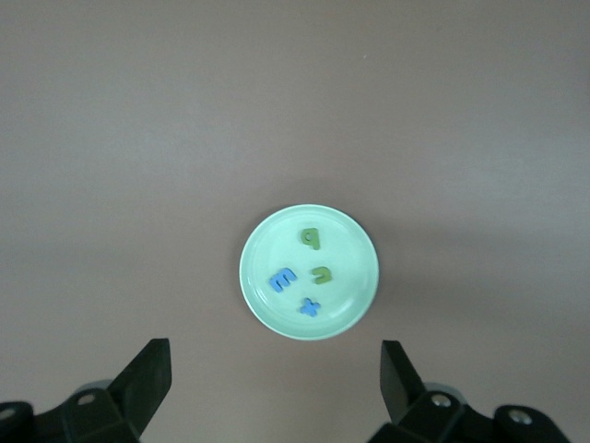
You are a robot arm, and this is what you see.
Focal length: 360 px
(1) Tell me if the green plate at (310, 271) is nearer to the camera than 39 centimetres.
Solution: no
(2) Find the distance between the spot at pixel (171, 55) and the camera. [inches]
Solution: around 20.0 inches
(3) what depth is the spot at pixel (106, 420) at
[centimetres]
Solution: around 9.2 centimetres
